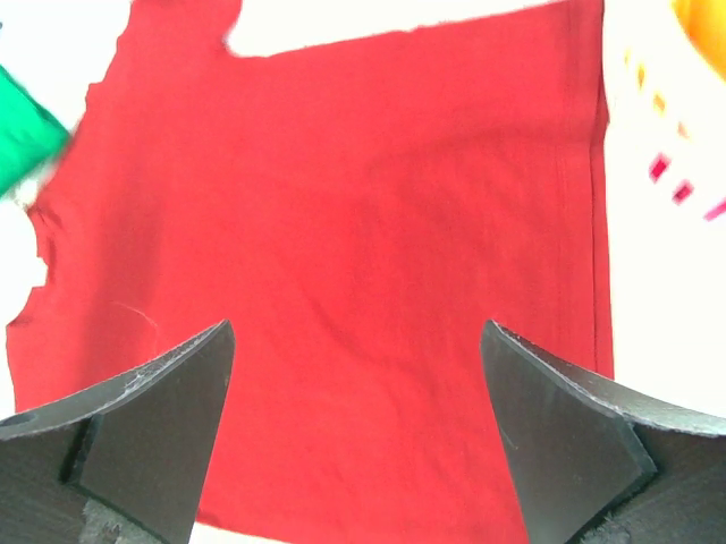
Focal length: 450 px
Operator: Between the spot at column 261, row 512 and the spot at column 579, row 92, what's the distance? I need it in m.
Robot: around 0.445 meters
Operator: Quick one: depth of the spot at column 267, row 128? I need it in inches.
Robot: around 17.9 inches
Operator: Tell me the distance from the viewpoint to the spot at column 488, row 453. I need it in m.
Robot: around 0.333 meters
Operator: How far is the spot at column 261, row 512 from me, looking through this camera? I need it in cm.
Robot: around 38.5 centimeters
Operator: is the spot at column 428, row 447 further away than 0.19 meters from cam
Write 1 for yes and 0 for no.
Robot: 1
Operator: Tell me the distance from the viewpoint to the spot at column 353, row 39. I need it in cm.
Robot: around 44.1 centimeters
